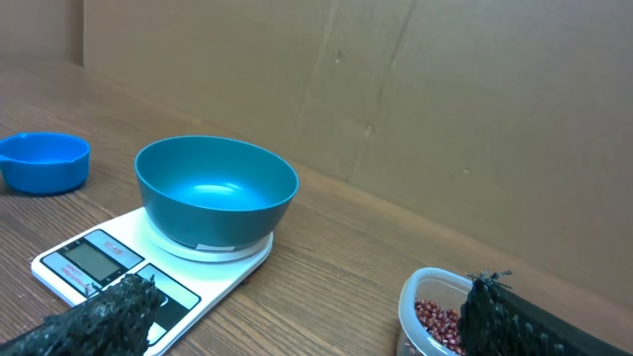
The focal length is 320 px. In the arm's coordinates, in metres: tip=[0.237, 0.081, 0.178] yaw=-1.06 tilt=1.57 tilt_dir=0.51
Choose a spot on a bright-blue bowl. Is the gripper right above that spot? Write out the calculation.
Bright-blue bowl: pixel (219, 186)
Spot straight below the gripper: below the image
Offset right in the image ≈ -0.090 m
Offset up in the image ≈ 0.297 m
Image right, in the arm's axes = (cos(yaw), sin(yaw)) = (cos(-1.06), sin(-1.06)) = (0.489, -0.872)
Image up, in the arm's axes = (-sin(yaw), cos(yaw)) = (0.872, 0.489)
Move = offset right * image right + offset up * image up = -0.090 * (0.489, -0.872) + 0.297 * (0.872, 0.489) = (0.215, 0.224) m
Goal = tip + move = (0.237, 0.081) + (0.215, 0.224) = (0.452, 0.305) m
Distance to move = sqrt(0.215^2 + 0.224^2) = 0.310 m
Lined up (within 0.02 m)? 0.310 >= 0.02, so no
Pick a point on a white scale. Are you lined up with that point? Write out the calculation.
White scale: pixel (124, 246)
Spot straight below the gripper: below the image
Offset right in the image ≈ -0.149 m
Offset up in the image ≈ 0.182 m
Image right, in the arm's axes = (cos(yaw), sin(yaw)) = (cos(-1.06), sin(-1.06)) = (0.489, -0.872)
Image up, in the arm's axes = (-sin(yaw), cos(yaw)) = (0.872, 0.489)
Move = offset right * image right + offset up * image up = -0.149 * (0.489, -0.872) + 0.182 * (0.872, 0.489) = (0.086, 0.219) m
Goal = tip + move = (0.237, 0.081) + (0.086, 0.219) = (0.323, 0.300) m
Distance to move = sqrt(0.086^2 + 0.219^2) = 0.235 m
Lined up (within 0.02 m)? 0.235 >= 0.02, so no
